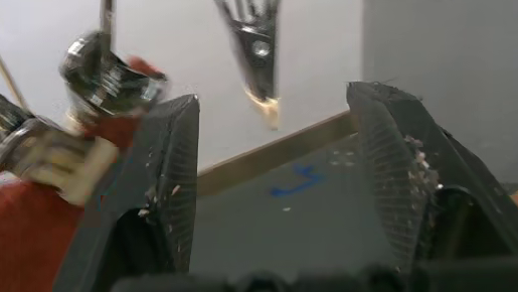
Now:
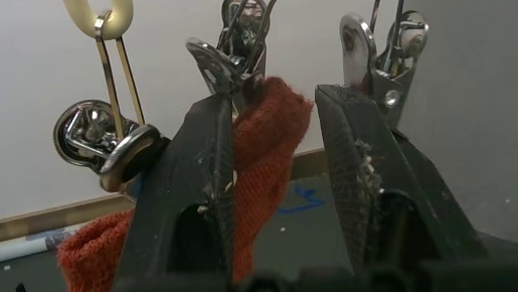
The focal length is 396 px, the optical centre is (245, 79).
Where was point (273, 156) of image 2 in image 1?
moved
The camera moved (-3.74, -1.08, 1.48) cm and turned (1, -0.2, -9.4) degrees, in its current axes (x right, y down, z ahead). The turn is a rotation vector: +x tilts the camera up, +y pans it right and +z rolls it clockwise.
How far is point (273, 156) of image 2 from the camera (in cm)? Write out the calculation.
In image 1: it moved, so can't triangulate
Estimated depth ≈ 10.5 cm
